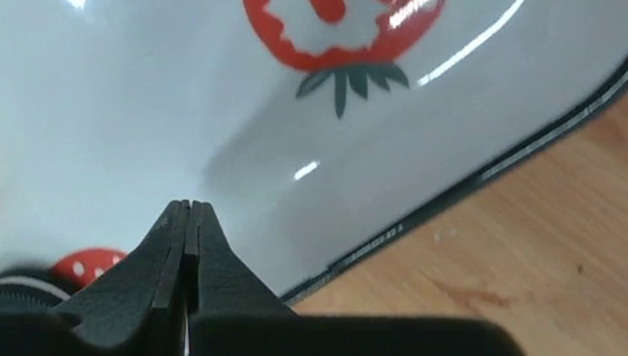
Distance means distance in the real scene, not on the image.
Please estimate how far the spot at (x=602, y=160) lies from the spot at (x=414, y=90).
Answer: approximately 5.2 cm
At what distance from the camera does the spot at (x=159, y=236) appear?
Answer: approximately 11.0 cm
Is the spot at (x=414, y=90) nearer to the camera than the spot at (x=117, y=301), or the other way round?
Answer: the spot at (x=117, y=301)
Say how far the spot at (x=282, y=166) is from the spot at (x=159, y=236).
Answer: approximately 5.5 cm
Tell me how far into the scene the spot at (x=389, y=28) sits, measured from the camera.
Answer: approximately 13.6 cm
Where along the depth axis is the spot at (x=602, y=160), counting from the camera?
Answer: approximately 15.8 cm
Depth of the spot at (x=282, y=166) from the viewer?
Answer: approximately 15.8 cm
